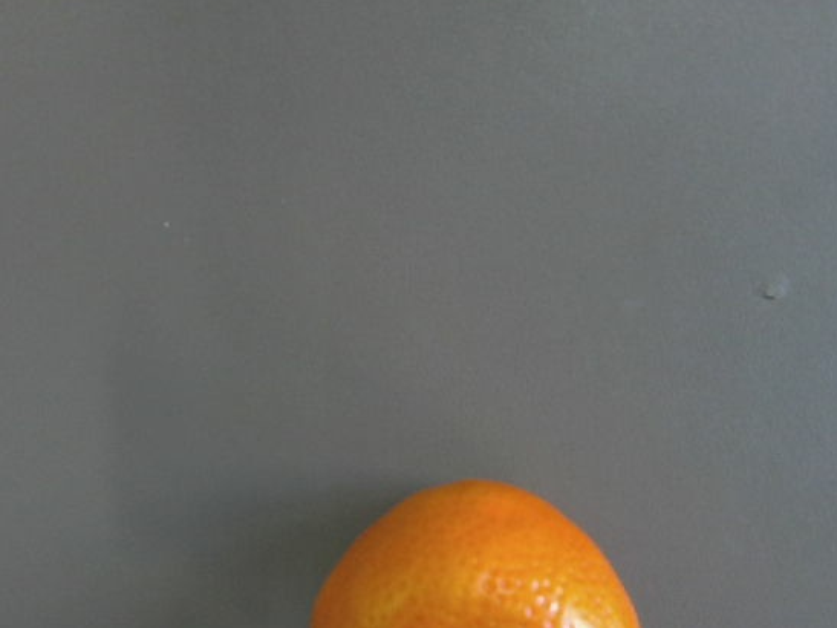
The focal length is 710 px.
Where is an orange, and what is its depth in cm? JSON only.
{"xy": [473, 608], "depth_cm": 13.2}
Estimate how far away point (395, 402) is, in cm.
18.6
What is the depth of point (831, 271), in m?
0.176
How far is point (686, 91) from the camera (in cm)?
17.7
